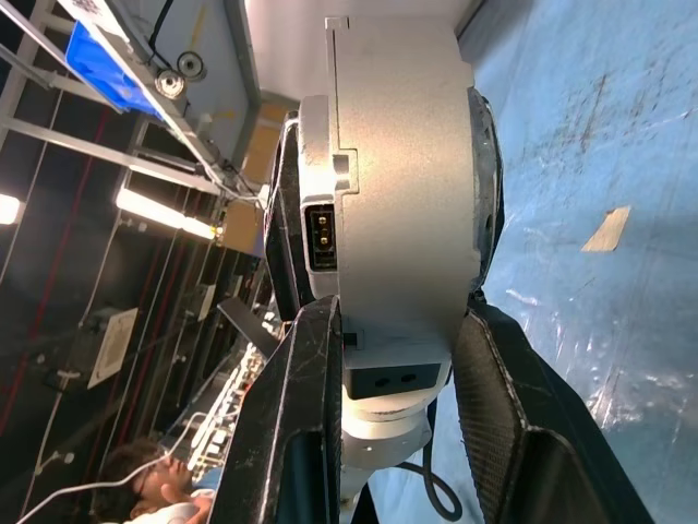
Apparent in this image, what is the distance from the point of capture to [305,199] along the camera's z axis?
83 millimetres

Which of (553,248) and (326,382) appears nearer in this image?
(326,382)

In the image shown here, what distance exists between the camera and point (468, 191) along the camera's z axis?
7.7cm

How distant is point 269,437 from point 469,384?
4.0 cm

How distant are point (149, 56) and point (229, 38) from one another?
332 mm

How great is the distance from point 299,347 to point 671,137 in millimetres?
229

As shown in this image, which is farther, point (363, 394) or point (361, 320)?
point (363, 394)

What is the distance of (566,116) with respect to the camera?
12.50 inches

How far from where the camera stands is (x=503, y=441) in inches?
2.57

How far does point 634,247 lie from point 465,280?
17.4 cm

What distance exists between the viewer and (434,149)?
7.8cm

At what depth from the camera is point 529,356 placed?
7.2 cm

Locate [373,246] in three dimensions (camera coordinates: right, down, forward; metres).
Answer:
(0.005, -0.004, 0.080)

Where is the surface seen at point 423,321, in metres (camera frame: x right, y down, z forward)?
(0.016, 0.011, 0.088)

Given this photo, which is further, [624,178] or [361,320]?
[624,178]

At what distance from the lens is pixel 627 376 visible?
0.614 feet

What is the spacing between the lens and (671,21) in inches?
9.41

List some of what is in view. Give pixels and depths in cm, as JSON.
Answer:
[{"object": "housing", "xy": [397, 163], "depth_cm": 7.8}]
